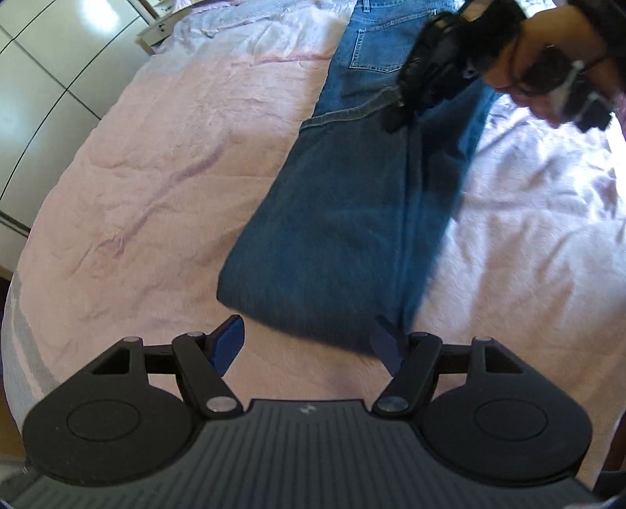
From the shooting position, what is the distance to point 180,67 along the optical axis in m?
0.701

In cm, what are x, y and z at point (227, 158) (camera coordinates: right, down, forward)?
(-12.4, -14.7, 42.0)

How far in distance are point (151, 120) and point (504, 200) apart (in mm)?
755

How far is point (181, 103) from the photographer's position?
0.585 m

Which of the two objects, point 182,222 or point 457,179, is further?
point 182,222

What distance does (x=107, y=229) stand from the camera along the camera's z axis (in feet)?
1.543

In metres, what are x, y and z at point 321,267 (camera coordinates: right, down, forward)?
(0.011, 0.012, 0.264)

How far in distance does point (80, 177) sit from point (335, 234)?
83.9cm

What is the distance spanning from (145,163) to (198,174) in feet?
0.641

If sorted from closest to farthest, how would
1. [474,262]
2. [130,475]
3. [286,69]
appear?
[130,475] → [474,262] → [286,69]

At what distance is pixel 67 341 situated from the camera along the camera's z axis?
39.2 centimetres

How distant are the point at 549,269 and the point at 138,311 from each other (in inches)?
18.79

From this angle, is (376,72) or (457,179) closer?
(457,179)

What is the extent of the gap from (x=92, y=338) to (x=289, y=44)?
0.700 m

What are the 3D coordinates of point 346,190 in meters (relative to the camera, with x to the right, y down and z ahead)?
(0.037, -0.064, 0.285)

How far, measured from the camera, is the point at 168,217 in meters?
0.410

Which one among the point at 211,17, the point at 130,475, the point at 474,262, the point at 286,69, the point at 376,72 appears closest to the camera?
the point at 130,475

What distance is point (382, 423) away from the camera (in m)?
0.055

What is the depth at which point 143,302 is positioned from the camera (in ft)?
1.176

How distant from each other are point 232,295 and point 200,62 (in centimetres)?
71.4

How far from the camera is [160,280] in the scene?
36.1 centimetres

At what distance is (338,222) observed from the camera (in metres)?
0.272

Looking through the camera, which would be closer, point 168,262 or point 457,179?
point 457,179
